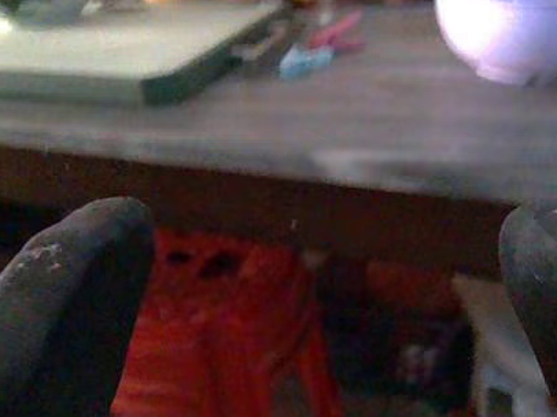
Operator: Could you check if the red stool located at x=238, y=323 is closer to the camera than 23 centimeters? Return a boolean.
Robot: false
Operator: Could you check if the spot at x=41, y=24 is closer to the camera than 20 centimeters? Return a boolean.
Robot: false
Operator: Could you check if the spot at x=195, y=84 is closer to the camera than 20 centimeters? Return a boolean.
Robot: false
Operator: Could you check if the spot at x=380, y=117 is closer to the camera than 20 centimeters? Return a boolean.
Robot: false
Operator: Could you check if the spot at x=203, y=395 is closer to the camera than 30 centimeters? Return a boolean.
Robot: false
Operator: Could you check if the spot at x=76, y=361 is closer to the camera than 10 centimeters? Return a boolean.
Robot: true
